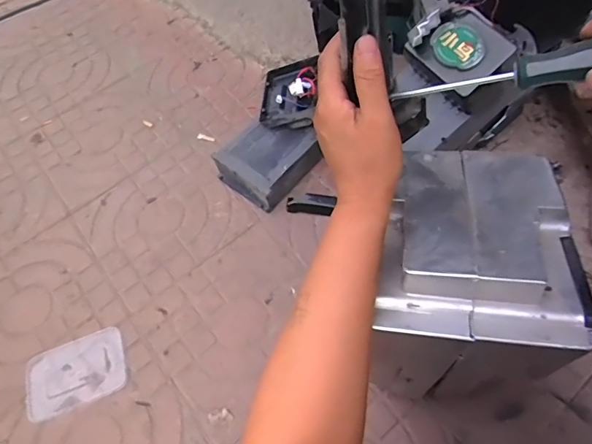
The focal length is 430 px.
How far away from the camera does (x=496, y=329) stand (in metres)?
0.33

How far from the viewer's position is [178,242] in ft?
2.94

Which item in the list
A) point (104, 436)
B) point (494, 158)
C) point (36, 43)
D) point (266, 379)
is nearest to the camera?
point (266, 379)

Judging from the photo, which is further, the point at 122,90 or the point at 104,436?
the point at 122,90

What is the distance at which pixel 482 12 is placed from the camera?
0.68 metres

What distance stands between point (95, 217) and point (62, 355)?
291mm

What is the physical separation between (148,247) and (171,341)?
201mm

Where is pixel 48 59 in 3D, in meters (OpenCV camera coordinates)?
(-0.681, -0.449, 1.256)

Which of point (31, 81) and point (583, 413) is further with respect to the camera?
point (31, 81)

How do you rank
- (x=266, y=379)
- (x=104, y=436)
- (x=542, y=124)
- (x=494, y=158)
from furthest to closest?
(x=542, y=124), (x=104, y=436), (x=494, y=158), (x=266, y=379)

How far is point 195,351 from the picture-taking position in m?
0.78

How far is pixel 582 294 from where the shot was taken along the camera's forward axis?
33.3cm

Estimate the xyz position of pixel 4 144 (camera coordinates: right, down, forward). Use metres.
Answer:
(-0.706, -0.188, 1.115)

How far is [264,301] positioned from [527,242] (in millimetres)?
531

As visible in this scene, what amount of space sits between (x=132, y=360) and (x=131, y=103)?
65.2 centimetres

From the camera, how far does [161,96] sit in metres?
1.13

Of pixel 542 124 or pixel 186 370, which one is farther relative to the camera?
pixel 542 124

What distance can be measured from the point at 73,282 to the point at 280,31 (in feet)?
2.52

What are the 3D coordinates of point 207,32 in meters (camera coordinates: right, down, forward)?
(-0.240, -0.521, 1.214)

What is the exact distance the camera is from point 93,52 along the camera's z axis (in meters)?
1.25

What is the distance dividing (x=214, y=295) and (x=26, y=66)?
3.017ft

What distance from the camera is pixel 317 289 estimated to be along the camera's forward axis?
32.1cm

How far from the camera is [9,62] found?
50.08 inches
